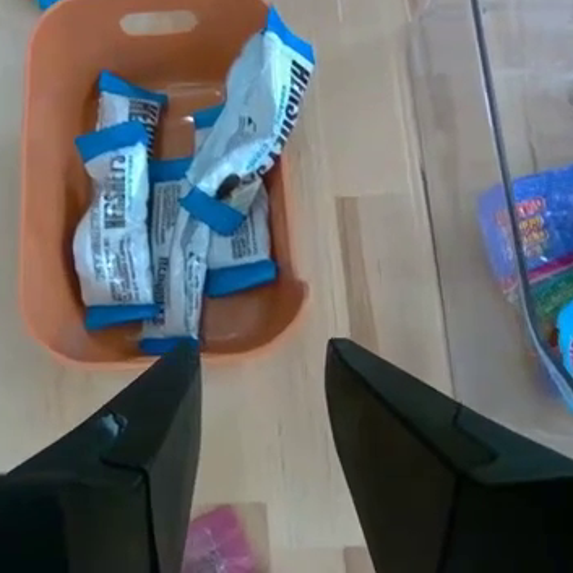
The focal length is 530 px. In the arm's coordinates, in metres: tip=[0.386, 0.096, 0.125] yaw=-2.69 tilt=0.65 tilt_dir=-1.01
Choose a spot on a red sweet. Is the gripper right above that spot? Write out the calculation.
Red sweet: pixel (228, 539)
Where the gripper would land: (274, 401)
Error right in the picture ≈ -0.021 m
Error up in the picture ≈ -0.057 m
Picture right, in the arm's axes = (cos(yaw), sin(yaw)) = (cos(-2.69), sin(-2.69)) = (-0.900, -0.436)
Picture up, in the arm's axes = (-sin(yaw), cos(yaw)) = (0.436, -0.900)
Move = error right * picture right + error up * picture up = -0.021 * (-0.900, -0.436) + (-0.057) * (0.436, -0.900) = (-0.006, 0.060) m
Target = tip + move = (0.386, 0.096) + (-0.006, 0.060) = (0.380, 0.156) m
Distance to move = sqrt((-0.006)^2 + 0.060^2) = 0.060 m
Lined up (within 0.02 m)? 0.060 >= 0.02, so no
